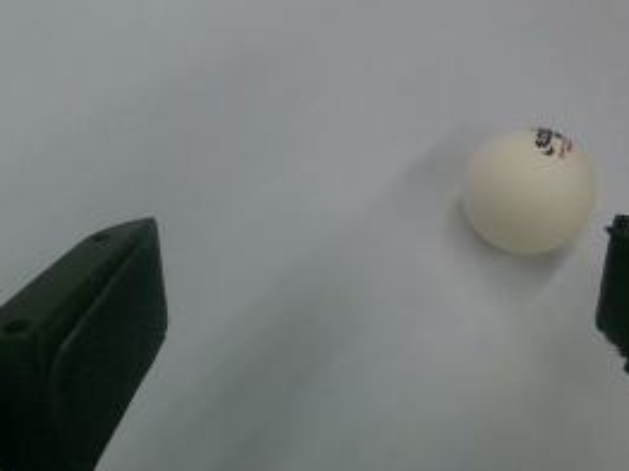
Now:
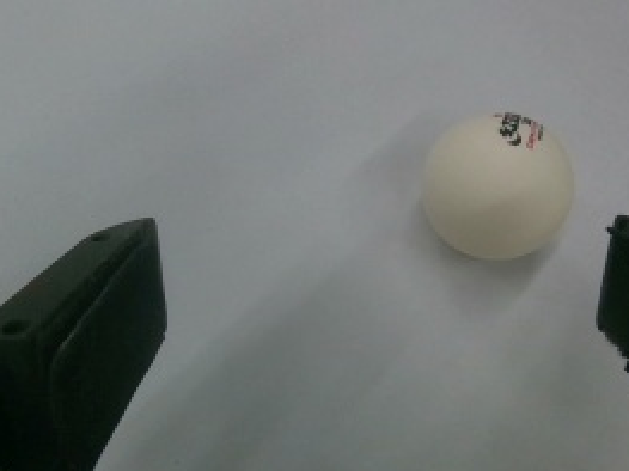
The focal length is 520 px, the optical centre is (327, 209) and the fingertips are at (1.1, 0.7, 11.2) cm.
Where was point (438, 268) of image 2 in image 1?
[468, 264]
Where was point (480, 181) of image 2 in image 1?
[517, 185]
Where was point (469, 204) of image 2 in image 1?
[506, 205]
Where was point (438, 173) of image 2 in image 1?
[477, 179]
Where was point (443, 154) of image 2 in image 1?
[483, 162]
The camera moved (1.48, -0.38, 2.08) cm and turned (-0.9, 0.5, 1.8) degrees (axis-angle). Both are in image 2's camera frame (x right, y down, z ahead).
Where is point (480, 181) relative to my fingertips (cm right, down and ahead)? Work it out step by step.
In image 1: (517, 185)
Lens distortion: small
With the camera's turn undone = (517, 185) rotated by (0.9, -0.5, -1.8) degrees = (511, 171)
Shift in x = 511 - 480 = 31 px
Pixels from centre = 511 - 327 = 184 px
Depth = (focal length × move right - pixels from centre × move ahead) / shift = (520 × 1.48 - 184 × 2.08) / 31 = (769.6 - 382.72) / 31 = 386.88 / 31 = 12.5 cm
Right of the camera = (x - centre x) × depth / focal length = (480 - 327) × 12.5 / 520 = 3.7 cm
Down from the camera = (y - centre y) × depth / focal length = (181 - 209) × 12.5 / 520 = -0.7 cm
Offset = (right, down, depth) - fingertips = (3.7, -0.7, 12.5) - (1.1, 0.7, 11.2) = (2.6, -1.4, 1.3) cm
Between the fingers? no
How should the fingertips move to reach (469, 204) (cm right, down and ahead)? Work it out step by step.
In image 1: (506, 205)
Lens distortion: small
With the camera's turn undone = (506, 205) rotated by (0.9, -0.5, -1.8) degrees = (501, 191)
Shift in x = 501 - 469 = 32 px
Pixels from centre = 501 - 327 = 174 px
Depth = (focal length × move right - pixels from centre × move ahead) / shift = (520 × 1.48 - 174 × 2.08) / 32 = (769.6 - 361.92) / 32 = 407.68 / 32 = 12.7 cm
Right of the camera = (x - centre x) × depth / focal length = (469 - 327) × 12.7 / 520 = 3.5 cm
Down from the camera = (y - centre y) × depth / focal length = (204 - 209) × 12.7 / 520 = -0.1 cm
Offset = (right, down, depth) - fingertips = (3.5, -0.1, 12.7) - (1.1, 0.7, 11.2) = (2.4, -0.8, 1.5) cm
Between the fingers? no
